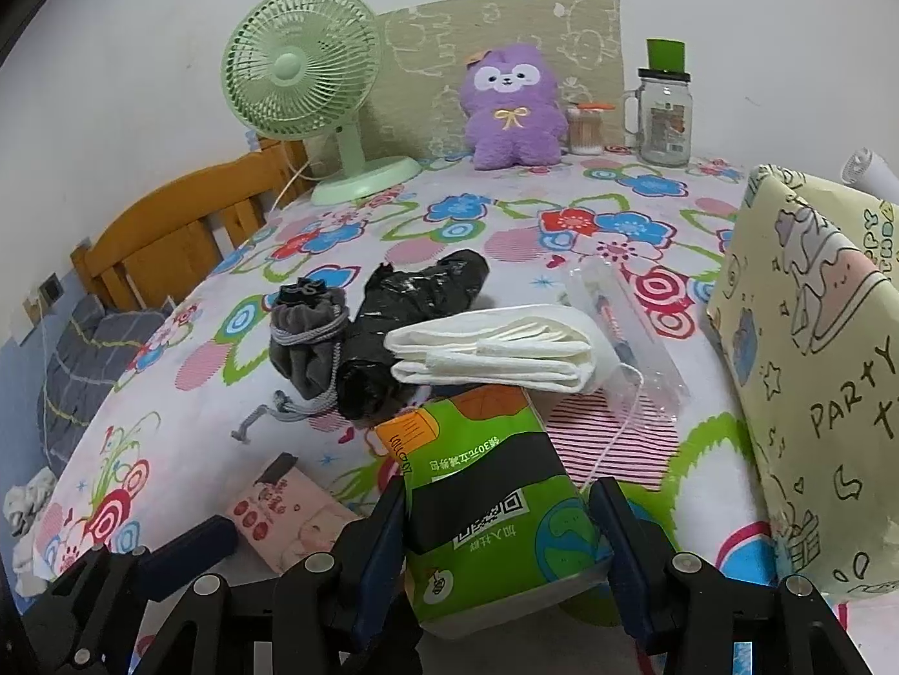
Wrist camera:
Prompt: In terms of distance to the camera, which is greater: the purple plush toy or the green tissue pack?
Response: Of the purple plush toy and the green tissue pack, the more distant from the viewpoint is the purple plush toy.

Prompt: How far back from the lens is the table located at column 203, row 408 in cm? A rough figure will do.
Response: The camera sees the table at a depth of 21 cm.

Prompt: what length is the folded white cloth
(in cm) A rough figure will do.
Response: At its longest, the folded white cloth measures roughly 8 cm.

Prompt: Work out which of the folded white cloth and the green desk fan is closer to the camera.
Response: In the depth comparison of the folded white cloth and the green desk fan, the closer one is the folded white cloth.

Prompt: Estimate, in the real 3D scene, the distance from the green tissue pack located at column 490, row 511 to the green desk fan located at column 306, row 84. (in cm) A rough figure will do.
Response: Measured in 3D, the distance from the green tissue pack to the green desk fan is 49 cm.

